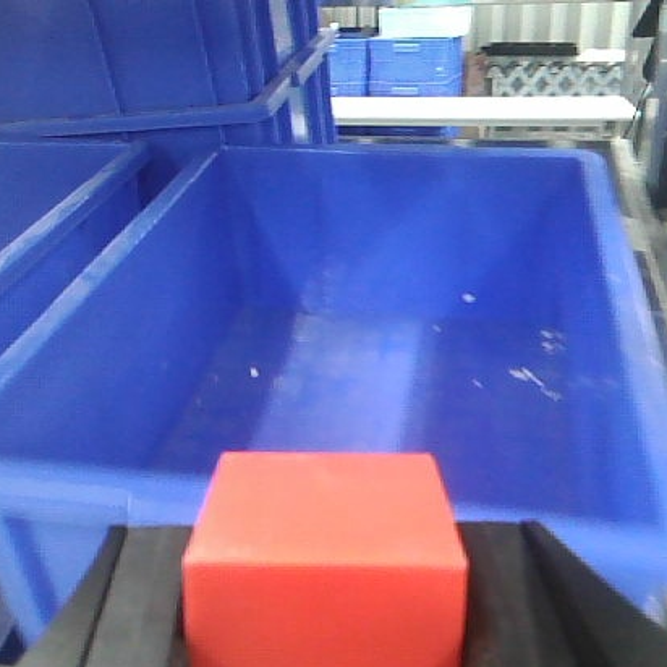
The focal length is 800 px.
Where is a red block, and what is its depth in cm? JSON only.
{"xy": [324, 567], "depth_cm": 9.1}
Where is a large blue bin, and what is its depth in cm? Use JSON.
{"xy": [468, 324], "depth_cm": 75.9}
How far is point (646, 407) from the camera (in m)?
0.387
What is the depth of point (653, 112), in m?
0.978
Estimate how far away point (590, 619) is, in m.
0.085
